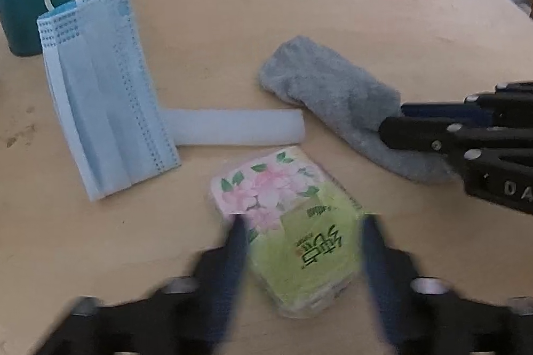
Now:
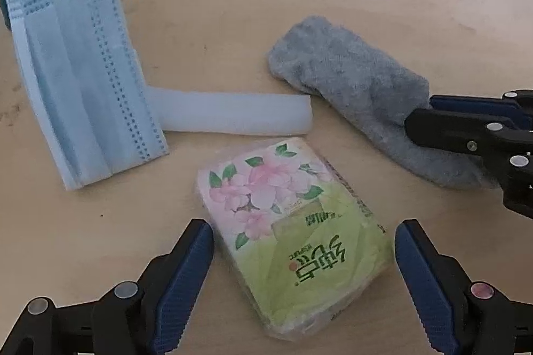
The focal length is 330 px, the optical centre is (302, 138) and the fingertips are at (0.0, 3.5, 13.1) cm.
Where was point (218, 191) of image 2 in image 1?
[230, 194]
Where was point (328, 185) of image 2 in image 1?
[323, 185]
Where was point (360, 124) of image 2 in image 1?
[340, 131]
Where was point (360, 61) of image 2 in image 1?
[340, 76]
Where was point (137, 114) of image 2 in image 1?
[154, 130]
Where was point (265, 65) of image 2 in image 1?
[257, 80]
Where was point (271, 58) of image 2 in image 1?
[262, 74]
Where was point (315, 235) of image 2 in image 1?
[316, 225]
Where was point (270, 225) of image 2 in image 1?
[276, 220]
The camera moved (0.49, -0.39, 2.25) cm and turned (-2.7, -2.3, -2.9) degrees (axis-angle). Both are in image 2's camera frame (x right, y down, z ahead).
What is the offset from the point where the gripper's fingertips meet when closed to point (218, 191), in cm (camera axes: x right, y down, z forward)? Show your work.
Same point in image 1: (230, 194)
Lens distortion: small
With the camera's turn undone = (230, 194) rotated by (2.7, 2.3, 2.9) degrees = (242, 174)
Disparity in x = 242 - 218 = 24 px
Pixels from centre = 242 - 302 = -60 px
Depth = (focal length * move right - pixels from centre * move ahead) / disparity = (330 * 0.49 - (-60) * 2.25) / 24 = (161.7 - (-135)) / 24 = 296.7 / 24 = 12.4 cm
Right of the camera: about -3.3 cm
Down from the camera: about 2.1 cm
Offset = (right, down, depth) - fingertips = (-3.3, 2.1, 12.4) - (0.0, 3.5, 13.1) = (-3.3, -1.4, -0.7) cm
Would closing now pinch that exact spot? maybe
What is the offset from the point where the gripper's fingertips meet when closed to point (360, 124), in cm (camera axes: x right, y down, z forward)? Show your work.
Same point in image 1: (340, 131)
Lens distortion: small
With the camera's turn undone = (340, 131) rotated by (2.7, 2.3, 2.9) degrees = (354, 118)
Disparity in x = 354 - 360 = -6 px, too small to triangulate
Depth by eye: about 16.0 cm
Right of the camera = (x - centre x) * depth / focal length = (360 - 302) * 16.0 / 330 = 2.8 cm
Down from the camera = (y - centre y) * depth / focal length = (124 - 138) * 16.0 / 330 = -0.7 cm
Offset = (right, down, depth) - fingertips = (2.8, -0.7, 16.0) - (0.0, 3.5, 13.1) = (2.8, -4.2, 2.9) cm
Would closing now pinch that exact spot? no
